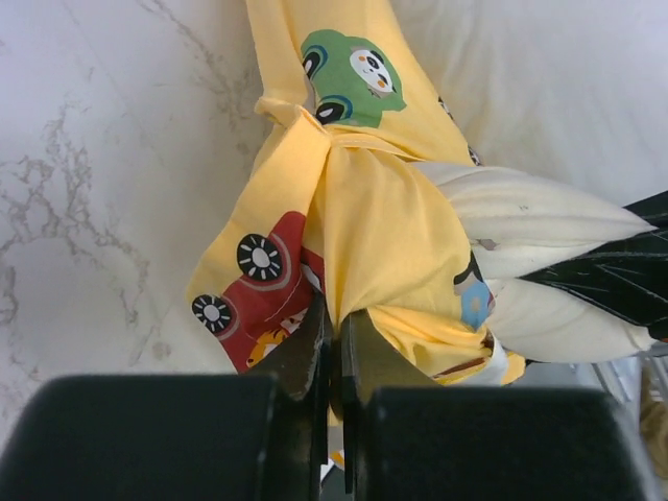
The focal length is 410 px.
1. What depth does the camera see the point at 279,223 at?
roughly 13.4 centimetres
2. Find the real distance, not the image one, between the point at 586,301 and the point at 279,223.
roughly 18.6 centimetres
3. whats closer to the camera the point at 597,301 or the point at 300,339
the point at 300,339
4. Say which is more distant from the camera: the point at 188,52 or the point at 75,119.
the point at 188,52
